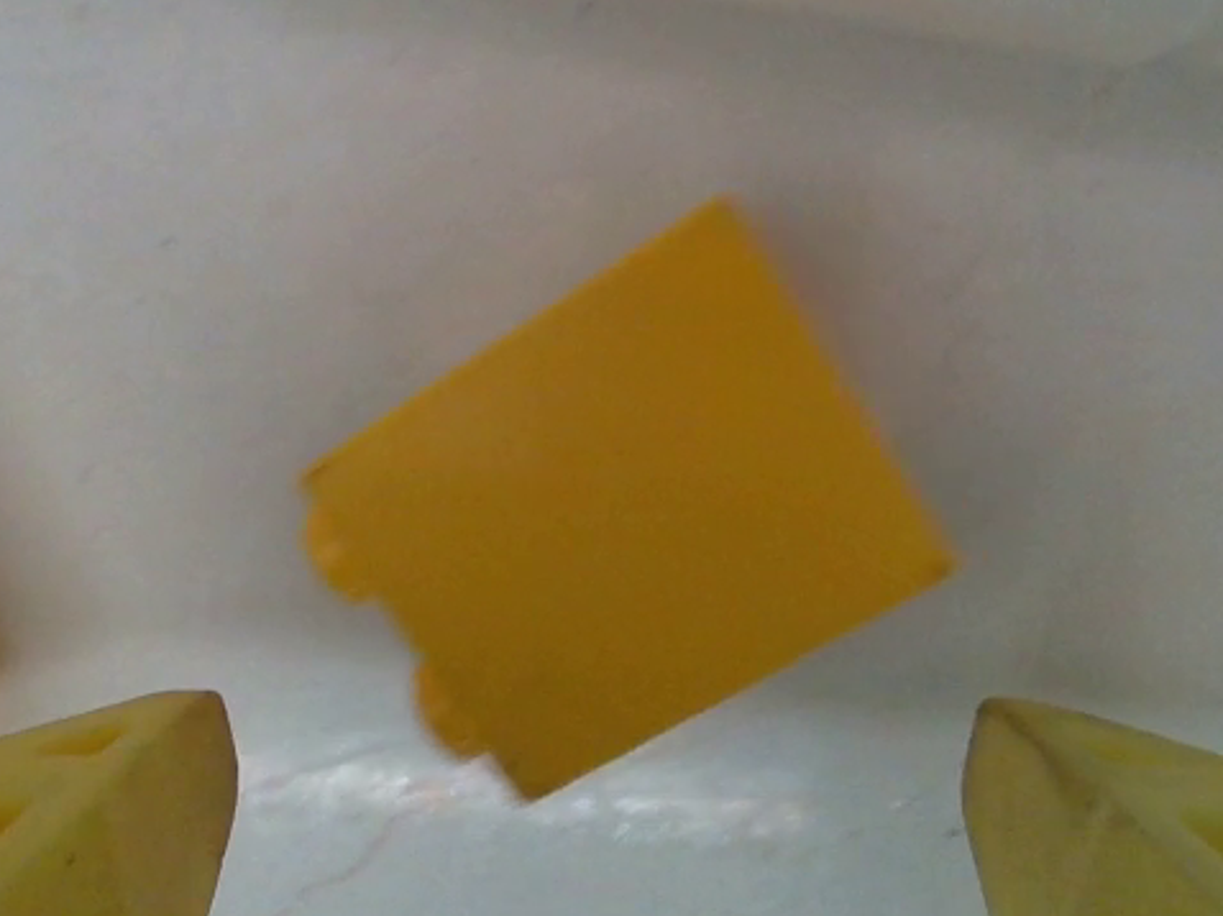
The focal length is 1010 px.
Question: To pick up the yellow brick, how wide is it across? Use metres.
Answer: 0.037 m

